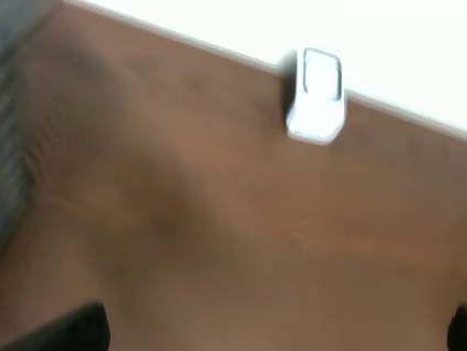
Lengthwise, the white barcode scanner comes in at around 14.8 cm.
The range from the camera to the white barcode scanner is 56.3 cm.
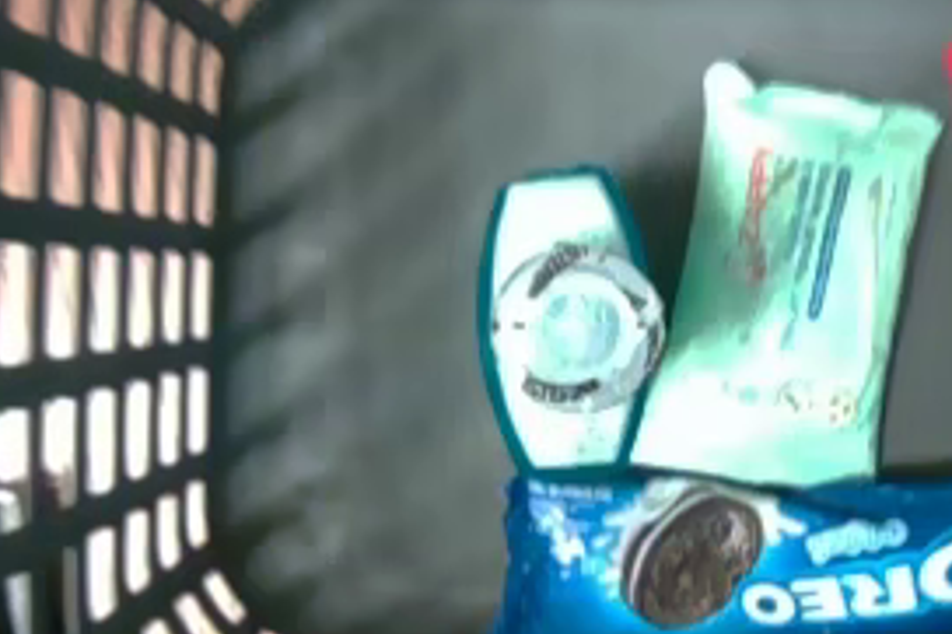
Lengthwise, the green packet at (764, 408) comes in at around 12.8 cm.
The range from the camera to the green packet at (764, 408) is 36.6 cm.
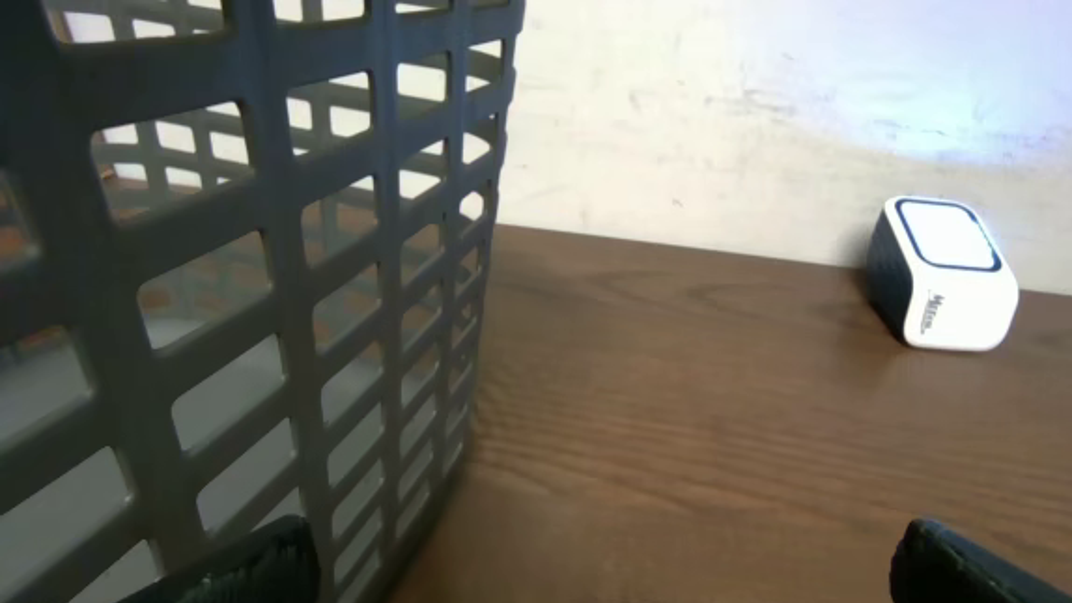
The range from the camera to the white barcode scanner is 45.4 cm.
